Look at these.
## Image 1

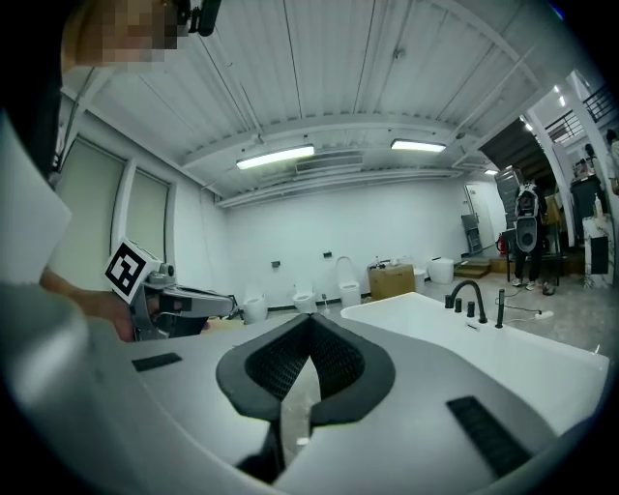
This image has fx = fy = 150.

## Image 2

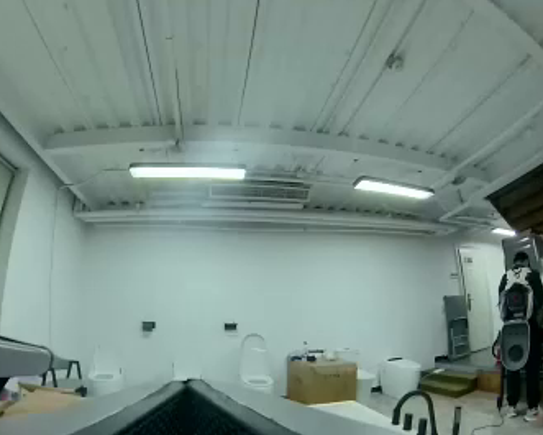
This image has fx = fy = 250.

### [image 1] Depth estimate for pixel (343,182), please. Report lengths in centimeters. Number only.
292

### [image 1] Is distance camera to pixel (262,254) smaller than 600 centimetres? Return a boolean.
true

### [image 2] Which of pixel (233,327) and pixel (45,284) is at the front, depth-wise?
pixel (45,284)

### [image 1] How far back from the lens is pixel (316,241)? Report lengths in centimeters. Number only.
316

